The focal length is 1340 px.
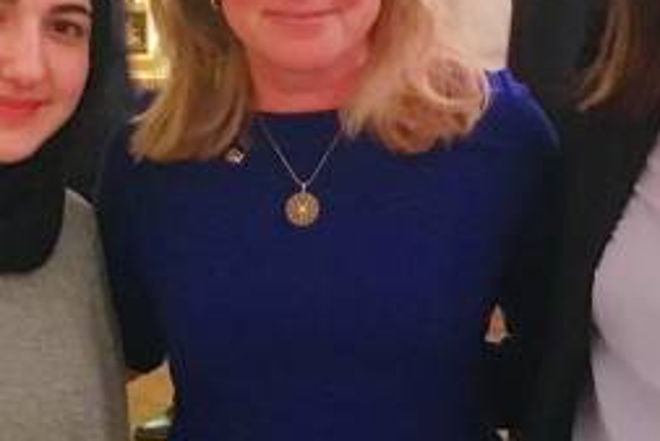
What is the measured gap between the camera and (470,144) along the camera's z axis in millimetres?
1566

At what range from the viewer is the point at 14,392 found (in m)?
1.32

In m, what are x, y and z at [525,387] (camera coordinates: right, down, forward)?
(0.24, 0.20, 1.63)

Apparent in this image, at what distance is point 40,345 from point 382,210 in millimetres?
409

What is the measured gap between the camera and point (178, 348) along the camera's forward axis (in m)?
1.57

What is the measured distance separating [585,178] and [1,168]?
1.98 feet

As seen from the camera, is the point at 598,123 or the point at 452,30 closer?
the point at 598,123

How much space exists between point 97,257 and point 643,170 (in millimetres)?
607

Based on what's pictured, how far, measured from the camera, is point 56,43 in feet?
4.58

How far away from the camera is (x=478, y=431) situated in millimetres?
1581

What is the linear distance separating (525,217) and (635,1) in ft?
0.93

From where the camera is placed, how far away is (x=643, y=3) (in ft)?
4.73

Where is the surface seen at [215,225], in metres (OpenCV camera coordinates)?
(-0.13, 0.01, 1.55)

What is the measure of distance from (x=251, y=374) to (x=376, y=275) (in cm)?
18

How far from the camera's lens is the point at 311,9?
1.54 m

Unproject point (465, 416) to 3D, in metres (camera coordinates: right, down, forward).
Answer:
(0.16, 0.23, 1.55)

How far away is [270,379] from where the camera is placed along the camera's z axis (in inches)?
59.5

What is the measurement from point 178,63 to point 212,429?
18.2 inches

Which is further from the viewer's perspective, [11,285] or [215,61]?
[215,61]

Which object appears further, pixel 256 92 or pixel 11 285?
pixel 256 92

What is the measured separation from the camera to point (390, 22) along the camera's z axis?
5.36 ft
